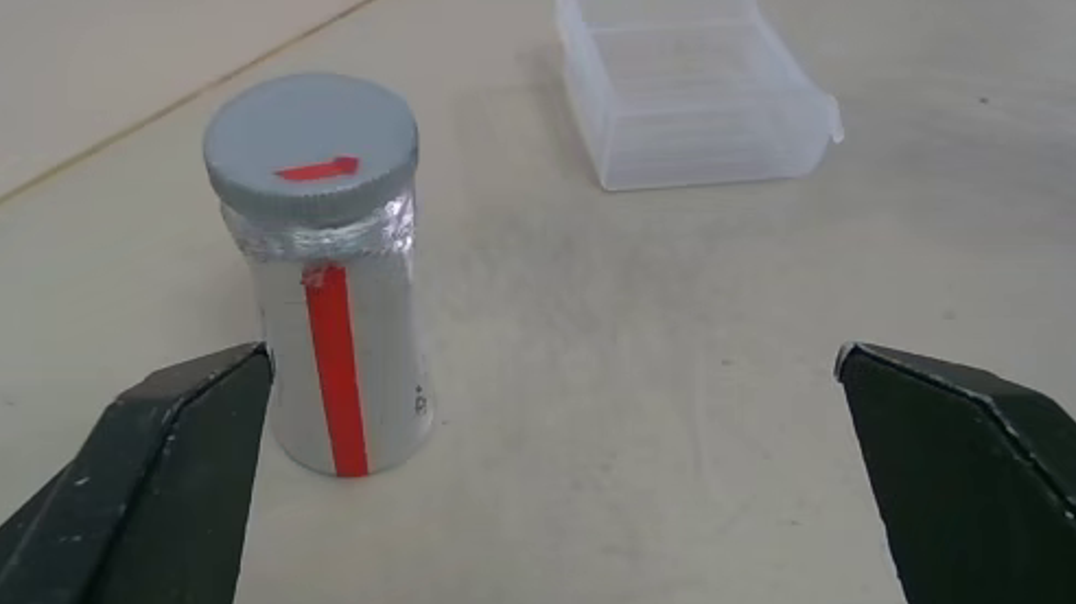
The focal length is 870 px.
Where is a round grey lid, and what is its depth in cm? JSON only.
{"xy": [309, 149], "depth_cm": 19.7}
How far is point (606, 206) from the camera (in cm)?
33.8
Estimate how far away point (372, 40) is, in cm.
41.6
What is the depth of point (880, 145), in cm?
36.7
